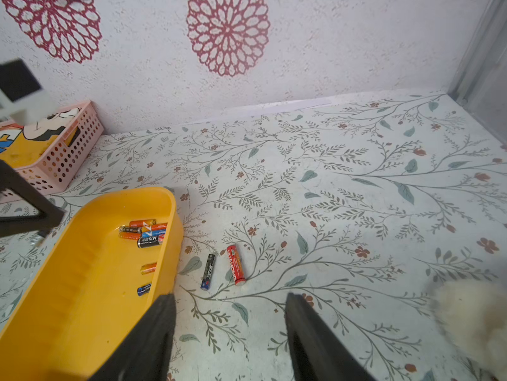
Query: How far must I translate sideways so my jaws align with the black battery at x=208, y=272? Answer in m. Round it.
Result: Left by 0.03 m
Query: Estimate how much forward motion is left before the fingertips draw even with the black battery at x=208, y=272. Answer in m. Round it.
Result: 0.14 m
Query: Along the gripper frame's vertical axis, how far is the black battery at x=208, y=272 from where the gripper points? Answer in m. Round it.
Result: Down by 0.13 m
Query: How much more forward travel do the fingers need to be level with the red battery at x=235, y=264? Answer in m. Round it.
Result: 0.14 m
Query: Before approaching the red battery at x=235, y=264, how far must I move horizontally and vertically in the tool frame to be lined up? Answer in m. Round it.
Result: Right by 0.01 m and down by 0.11 m
